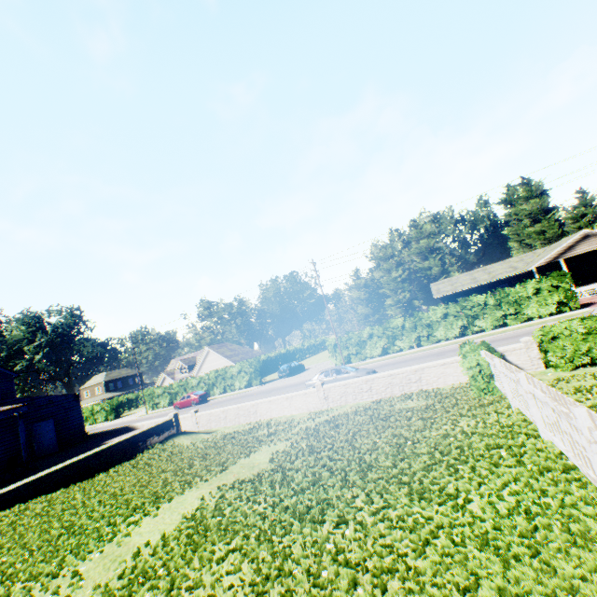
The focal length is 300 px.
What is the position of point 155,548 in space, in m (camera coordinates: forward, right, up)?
(5.20, -2.49, -4.36)

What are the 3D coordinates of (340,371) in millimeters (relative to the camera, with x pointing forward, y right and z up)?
(19750, 2808, -4845)

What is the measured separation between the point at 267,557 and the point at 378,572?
1.61 m

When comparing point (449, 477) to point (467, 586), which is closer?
point (467, 586)

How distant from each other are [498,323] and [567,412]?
26.7 meters

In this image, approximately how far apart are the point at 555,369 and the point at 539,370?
684mm

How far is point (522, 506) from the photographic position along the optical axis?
3.99 metres

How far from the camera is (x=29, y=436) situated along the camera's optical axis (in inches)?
784

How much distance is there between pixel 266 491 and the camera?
21.3 ft

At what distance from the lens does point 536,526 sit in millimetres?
3553

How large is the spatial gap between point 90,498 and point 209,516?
5900mm

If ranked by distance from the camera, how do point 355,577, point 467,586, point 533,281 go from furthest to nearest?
point 533,281
point 355,577
point 467,586

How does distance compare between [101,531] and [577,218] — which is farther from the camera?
[577,218]

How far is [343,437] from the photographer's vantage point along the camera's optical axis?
364 inches

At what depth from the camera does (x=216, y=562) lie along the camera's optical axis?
4395 mm

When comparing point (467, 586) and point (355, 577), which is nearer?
point (467, 586)

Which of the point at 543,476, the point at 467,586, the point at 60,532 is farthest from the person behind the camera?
the point at 60,532

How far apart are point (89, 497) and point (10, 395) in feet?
87.3

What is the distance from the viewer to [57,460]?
16.6 metres

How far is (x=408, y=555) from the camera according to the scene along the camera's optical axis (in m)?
3.75

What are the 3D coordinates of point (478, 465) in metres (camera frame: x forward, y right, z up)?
(5.27, 3.17, -2.94)

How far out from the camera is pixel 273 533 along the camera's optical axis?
4.75 meters

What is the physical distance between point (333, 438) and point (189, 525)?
4.89 metres
